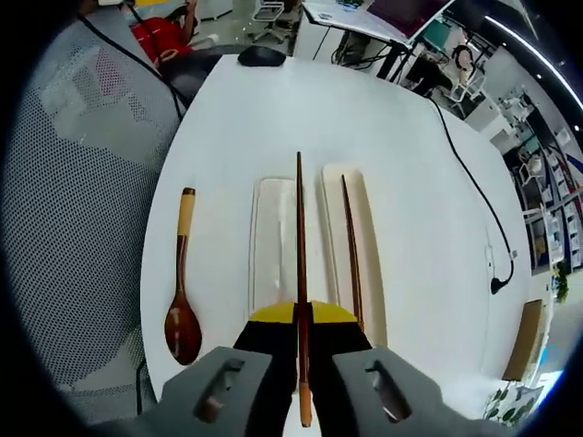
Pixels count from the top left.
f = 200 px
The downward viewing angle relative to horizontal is 69°.
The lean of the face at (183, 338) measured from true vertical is 76°.
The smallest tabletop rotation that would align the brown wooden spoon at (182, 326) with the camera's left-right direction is 89°.
